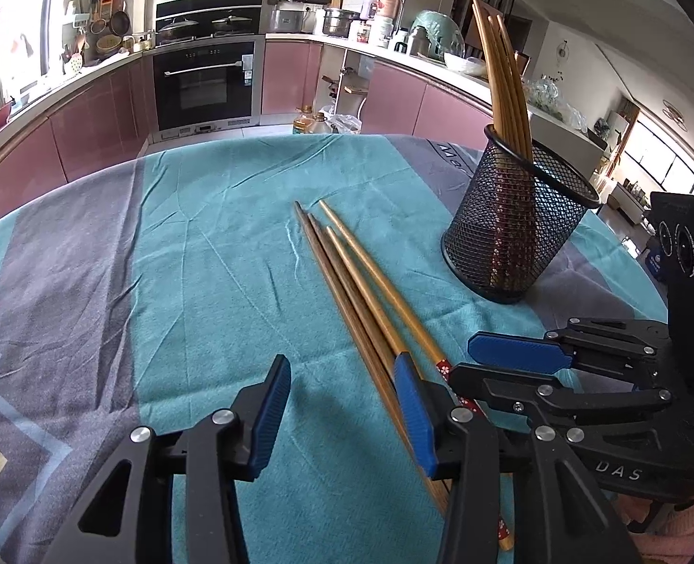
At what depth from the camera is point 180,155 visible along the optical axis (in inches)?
8.11

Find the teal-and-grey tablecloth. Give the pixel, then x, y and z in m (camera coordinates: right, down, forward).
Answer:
[189,284], at (-0.084, 0.001, 0.140)

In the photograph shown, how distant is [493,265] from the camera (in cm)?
16.1

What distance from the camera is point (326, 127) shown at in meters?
1.48

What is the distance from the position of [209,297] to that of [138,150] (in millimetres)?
1987

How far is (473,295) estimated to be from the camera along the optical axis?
0.17 metres

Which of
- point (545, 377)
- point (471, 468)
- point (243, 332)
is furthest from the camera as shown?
point (243, 332)

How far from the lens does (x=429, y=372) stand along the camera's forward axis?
0.433ft

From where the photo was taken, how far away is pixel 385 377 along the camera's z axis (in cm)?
12.4

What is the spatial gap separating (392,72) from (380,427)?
1.16 metres

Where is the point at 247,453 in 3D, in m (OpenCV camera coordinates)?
(-0.026, 0.045, 0.063)

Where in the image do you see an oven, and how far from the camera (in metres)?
[208, 83], 1.491 metres

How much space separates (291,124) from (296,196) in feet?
7.09

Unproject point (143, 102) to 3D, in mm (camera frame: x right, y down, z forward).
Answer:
(-1366, -1228, 1311)

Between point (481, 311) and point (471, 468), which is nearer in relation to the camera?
point (471, 468)

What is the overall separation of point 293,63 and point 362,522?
7.456ft

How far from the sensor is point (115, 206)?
164mm

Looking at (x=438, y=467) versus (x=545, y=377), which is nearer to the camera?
(x=438, y=467)

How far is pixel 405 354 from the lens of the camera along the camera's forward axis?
0.12 metres
